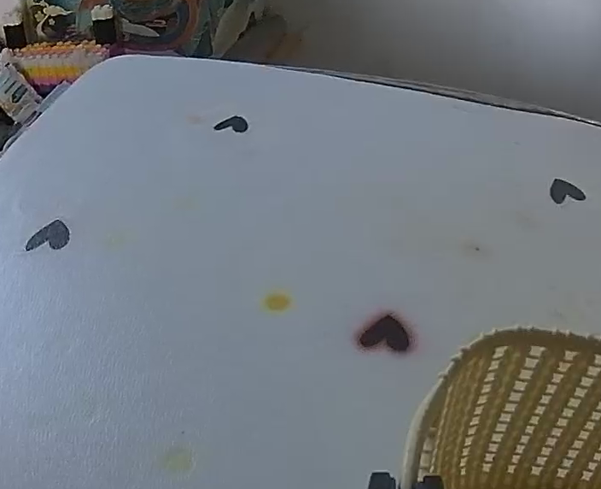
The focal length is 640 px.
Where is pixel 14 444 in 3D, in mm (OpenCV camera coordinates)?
(-141, 89, 274)

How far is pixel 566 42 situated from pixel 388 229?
882 mm

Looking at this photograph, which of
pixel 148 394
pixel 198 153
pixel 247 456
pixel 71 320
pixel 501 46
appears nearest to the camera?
pixel 247 456

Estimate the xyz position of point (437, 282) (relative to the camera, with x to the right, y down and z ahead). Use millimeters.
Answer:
(78, 21, 357)

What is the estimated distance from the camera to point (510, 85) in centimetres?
115.2

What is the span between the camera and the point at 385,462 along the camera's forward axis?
10.66 inches

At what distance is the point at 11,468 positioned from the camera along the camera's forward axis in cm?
26.5

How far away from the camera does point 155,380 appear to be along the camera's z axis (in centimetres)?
30.5

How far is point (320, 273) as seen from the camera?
361mm

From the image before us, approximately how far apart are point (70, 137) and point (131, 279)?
0.17m

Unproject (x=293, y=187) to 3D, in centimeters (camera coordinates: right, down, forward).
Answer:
(-0.5, -3.7, 42.0)

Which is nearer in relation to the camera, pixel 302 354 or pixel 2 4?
pixel 302 354

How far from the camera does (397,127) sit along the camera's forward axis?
1.579ft

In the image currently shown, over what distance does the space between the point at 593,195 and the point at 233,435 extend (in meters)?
0.31

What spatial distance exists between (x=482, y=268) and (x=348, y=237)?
3.26 inches

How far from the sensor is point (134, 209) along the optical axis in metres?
0.40

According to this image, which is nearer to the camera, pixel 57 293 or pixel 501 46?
pixel 57 293

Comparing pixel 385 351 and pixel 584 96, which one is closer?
pixel 385 351

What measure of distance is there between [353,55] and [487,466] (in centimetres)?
108.4

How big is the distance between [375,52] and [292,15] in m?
0.18

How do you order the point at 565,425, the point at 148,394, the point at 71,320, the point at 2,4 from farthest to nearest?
the point at 2,4 > the point at 71,320 > the point at 148,394 > the point at 565,425

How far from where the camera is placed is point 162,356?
12.42 inches

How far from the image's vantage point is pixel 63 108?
501mm
